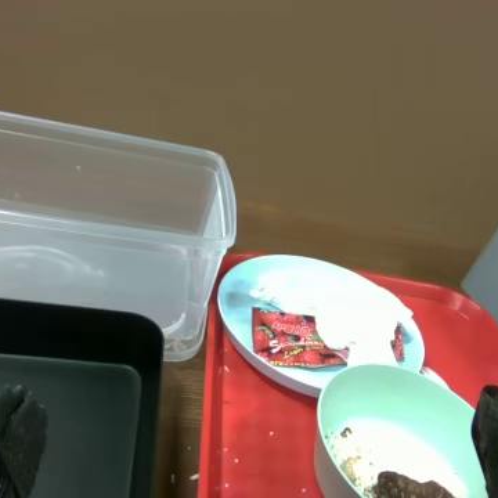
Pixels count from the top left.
Give the along-axis distance from the fingertip plane to the light blue plate near column 306, row 381. Answer in cm. Roughly is fine. Spell it out.
=> nineteen centimetres
Sideways, where's the light blue plate near column 306, row 381 compared to the fingertips? Answer in cm. Roughly is fine. Spell it out.
=> four centimetres to the right
